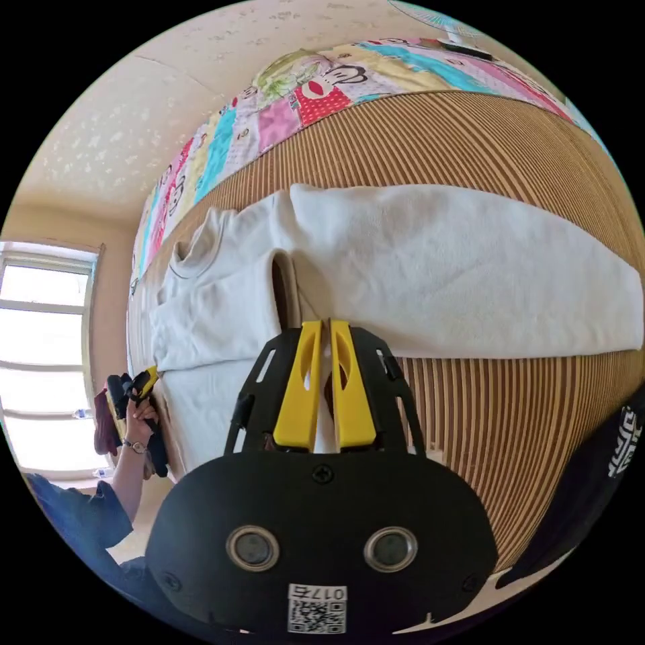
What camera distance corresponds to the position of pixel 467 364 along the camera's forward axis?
12.1 centimetres

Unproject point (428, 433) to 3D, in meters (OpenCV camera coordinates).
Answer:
(0.089, 0.087, 0.130)

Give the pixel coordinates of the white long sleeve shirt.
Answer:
[376, 269]

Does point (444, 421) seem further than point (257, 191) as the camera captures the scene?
No

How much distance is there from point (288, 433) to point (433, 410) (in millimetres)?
128

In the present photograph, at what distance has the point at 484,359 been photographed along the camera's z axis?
0.377ft

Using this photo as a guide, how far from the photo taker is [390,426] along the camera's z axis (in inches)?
2.45

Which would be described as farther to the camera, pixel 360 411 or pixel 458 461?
pixel 458 461

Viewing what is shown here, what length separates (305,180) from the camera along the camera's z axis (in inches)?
8.36

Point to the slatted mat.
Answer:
(510, 430)

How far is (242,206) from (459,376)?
14.68 inches

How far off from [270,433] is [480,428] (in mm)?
162

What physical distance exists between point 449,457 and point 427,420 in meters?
0.043

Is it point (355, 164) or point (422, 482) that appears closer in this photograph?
point (422, 482)

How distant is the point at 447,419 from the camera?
124 millimetres

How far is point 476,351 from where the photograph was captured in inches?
4.40

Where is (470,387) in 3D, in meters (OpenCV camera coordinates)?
(0.117, 0.046, 0.118)

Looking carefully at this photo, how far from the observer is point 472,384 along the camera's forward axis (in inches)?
4.64

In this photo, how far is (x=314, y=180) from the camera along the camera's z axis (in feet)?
0.671
